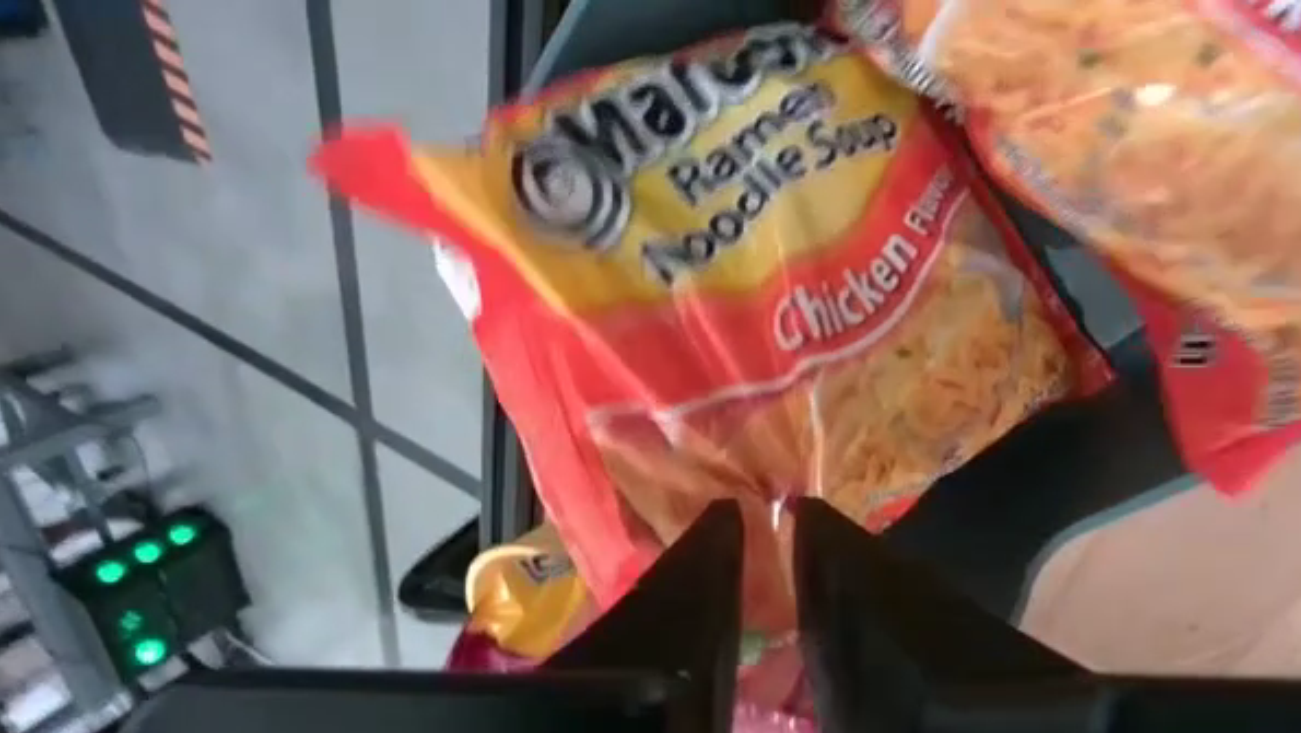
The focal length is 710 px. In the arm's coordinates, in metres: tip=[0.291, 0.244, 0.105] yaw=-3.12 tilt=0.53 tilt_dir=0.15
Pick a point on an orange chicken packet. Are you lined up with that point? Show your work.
Orange chicken packet: pixel (755, 329)
Going straight down, the gripper lands at: (816, 464)
Offset right in the image ≈ -0.016 m
Offset up in the image ≈ 0.020 m
Image right, in the arm's axes = (cos(yaw), sin(yaw)) = (cos(-3.12), sin(-3.12)) = (-1.000, -0.022)
Image up, in the arm's axes = (-sin(yaw), cos(yaw)) = (0.022, -1.000)
Move = offset right · image right + offset up · image up = -0.016 · (-1.000, -0.022) + 0.020 · (0.022, -1.000) = (0.016, -0.020) m
Goal = tip + move = (0.291, 0.244) + (0.016, -0.020) = (0.307, 0.224) m
Length of the move = √(0.016² + (-0.020)²) = 0.026 m
Lined up (within 0.02 m)? 0.026 ≥ 0.02, so no
